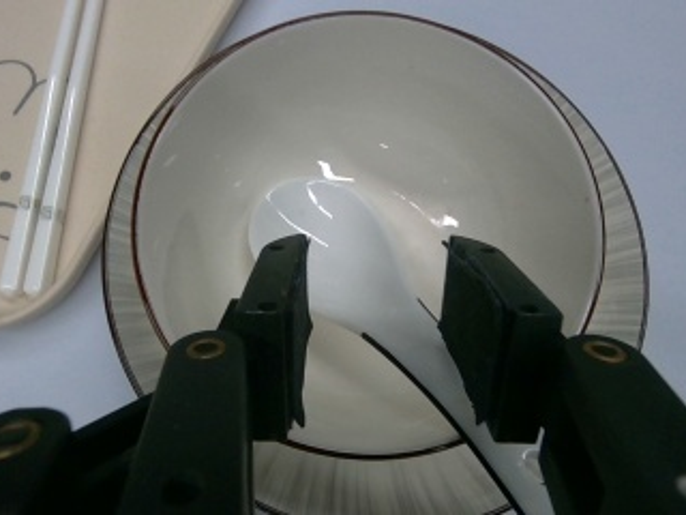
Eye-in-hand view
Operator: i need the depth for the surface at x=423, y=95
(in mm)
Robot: approx. 146mm
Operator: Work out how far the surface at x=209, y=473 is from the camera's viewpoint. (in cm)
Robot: approx. 5cm
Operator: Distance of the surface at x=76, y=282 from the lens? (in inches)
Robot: approx. 7in
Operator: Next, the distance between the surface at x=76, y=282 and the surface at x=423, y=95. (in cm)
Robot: approx. 14cm
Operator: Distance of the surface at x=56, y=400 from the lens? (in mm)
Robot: approx. 162mm
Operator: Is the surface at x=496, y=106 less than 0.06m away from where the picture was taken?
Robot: no
